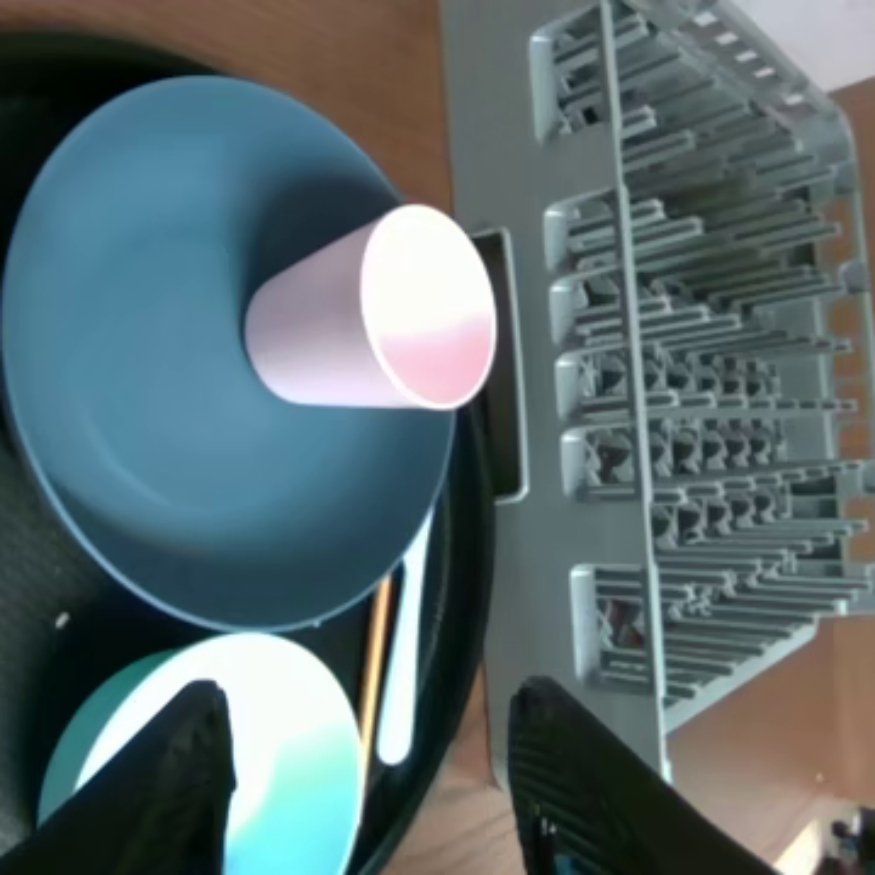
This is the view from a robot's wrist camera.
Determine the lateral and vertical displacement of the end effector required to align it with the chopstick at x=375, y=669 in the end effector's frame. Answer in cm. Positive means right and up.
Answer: [0.1, -19.0]
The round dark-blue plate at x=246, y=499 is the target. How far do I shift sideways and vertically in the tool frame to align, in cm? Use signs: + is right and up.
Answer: [-5.3, -9.7]
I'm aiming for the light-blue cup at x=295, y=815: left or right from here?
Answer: left
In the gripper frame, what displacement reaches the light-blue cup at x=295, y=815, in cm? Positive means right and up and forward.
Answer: [-3.0, -19.8, 14.2]
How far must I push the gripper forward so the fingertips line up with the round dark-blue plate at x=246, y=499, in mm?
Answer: 216
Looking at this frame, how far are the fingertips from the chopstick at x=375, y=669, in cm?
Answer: 28.7
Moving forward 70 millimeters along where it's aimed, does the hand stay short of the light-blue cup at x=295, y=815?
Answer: yes
